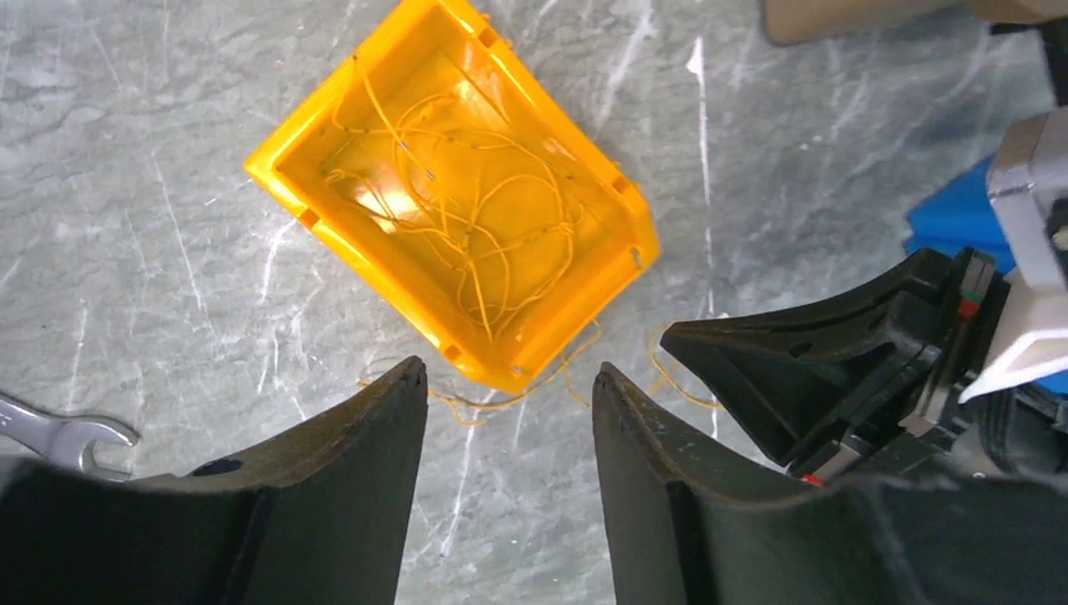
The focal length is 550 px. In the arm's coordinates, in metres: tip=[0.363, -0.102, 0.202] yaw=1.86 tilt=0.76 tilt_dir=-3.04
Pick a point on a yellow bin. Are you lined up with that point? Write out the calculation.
Yellow bin: at (428, 163)
Going straight down, the gripper lands at: (469, 291)
Error right in the picture ≈ -0.024 m
Error up in the picture ≈ 0.075 m
Picture right, in the arm's axes = (cos(yaw), sin(yaw)) = (cos(1.86), sin(1.86)) = (-0.285, 0.958)
Picture up, in the arm's axes = (-sin(yaw), cos(yaw)) = (-0.958, -0.285)
Move = error right × picture right + error up × picture up = -0.024 × (-0.285, 0.958) + 0.075 × (-0.958, -0.285) = (-0.065, -0.044) m
New position = tip + move = (0.363, -0.102) + (-0.065, -0.044) = (0.298, -0.146) m
Distance to move = √((-0.065)² + (-0.044)²) = 0.078 m
Lined up (within 0.02 m)? 0.078 ≥ 0.02, so no
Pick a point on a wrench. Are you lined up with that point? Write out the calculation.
Wrench: at (61, 437)
Going straight down, the gripper lands at: (469, 291)
Error right in the picture ≈ -0.233 m
Error up in the picture ≈ -0.083 m
Picture right, in the arm's axes = (cos(yaw), sin(yaw)) = (cos(1.86), sin(1.86)) = (-0.285, 0.958)
Picture up, in the arm's axes = (-sin(yaw), cos(yaw)) = (-0.958, -0.285)
Move = error right × picture right + error up × picture up = -0.233 × (-0.285, 0.958) + (-0.083) × (-0.958, -0.285) = (0.146, -0.200) m
New position = tip + move = (0.363, -0.102) + (0.146, -0.200) = (0.509, -0.302) m
Distance to move = √(0.146² + (-0.200)²) = 0.248 m
Lined up (within 0.02 m)? 0.248 ≥ 0.02, so no
